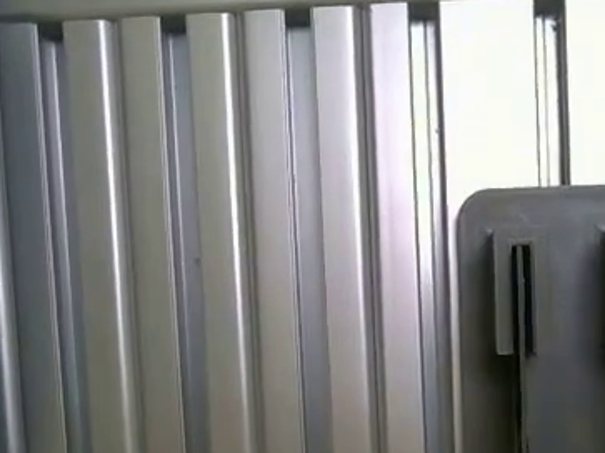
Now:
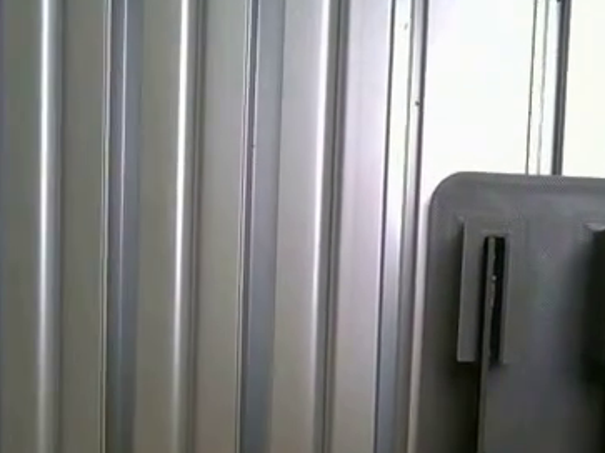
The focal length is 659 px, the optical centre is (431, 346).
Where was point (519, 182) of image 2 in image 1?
[535, 194]
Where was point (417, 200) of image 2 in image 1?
[445, 217]
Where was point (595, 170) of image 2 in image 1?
[601, 177]
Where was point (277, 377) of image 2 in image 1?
[334, 383]
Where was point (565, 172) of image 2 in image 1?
[574, 181]
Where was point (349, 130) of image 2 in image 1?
[380, 161]
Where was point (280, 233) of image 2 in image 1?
[327, 257]
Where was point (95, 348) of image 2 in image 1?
[171, 372]
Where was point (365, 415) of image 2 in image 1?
[415, 411]
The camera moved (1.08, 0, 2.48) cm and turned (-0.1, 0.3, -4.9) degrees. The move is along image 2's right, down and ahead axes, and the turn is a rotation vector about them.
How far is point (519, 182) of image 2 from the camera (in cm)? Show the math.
In image 1: (535, 194)
Lens distortion: small
With the camera's turn undone = (535, 194) rotated by (0.1, -0.3, 4.9) degrees = (544, 202)
Parallax in x = 544 - 519 = 25 px
Pixels from centre = 544 - 431 = 113 px
Depth = (focal length · move right - pixels from centre · move ahead) / parallax = (659 · 1.08 - 113 · 2.48) / 25 = (711.72 - 280.24) / 25 = 431.48 / 25 = 17.3 cm
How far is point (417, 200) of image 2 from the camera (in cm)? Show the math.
In image 1: (445, 217)
Lens distortion: small
With the camera's turn undone = (445, 217) rotated by (0.1, -0.3, 4.9) degrees = (453, 217)
Parallax in x = 453 - 417 = 36 px
Pixels from centre = 453 - 431 = 22 px
Depth = (focal length · move right - pixels from centre · move ahead) / parallax = (659 · 1.08 - 22 · 2.48) / 36 = (711.72 - 54.56) / 36 = 657.16 / 36 = 18.3 cm
